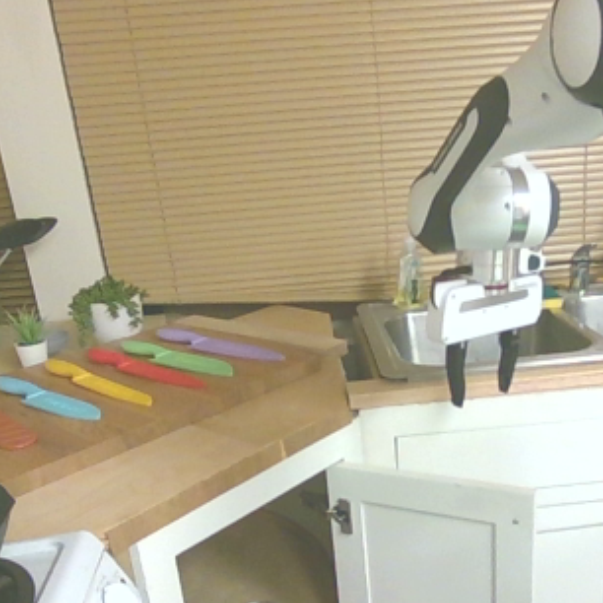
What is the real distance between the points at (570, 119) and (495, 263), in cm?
31.6
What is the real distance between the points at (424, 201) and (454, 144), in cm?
9.1
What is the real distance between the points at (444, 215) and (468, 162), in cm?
9.5
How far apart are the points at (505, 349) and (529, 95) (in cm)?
45.8
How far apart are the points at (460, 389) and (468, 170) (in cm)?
35.4
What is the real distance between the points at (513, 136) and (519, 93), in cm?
4.0
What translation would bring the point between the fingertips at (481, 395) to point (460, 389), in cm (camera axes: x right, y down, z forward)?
-3.6, -0.8, -4.2
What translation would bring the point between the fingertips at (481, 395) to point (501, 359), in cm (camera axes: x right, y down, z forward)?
3.0, -5.2, 0.8
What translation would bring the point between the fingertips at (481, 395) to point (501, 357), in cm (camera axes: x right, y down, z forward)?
3.0, -5.5, 0.7
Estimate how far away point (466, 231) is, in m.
0.909
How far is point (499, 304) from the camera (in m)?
1.072
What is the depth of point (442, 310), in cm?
101.2
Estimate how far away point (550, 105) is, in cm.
70.8
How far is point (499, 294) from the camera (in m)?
1.070
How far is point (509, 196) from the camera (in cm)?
90.3
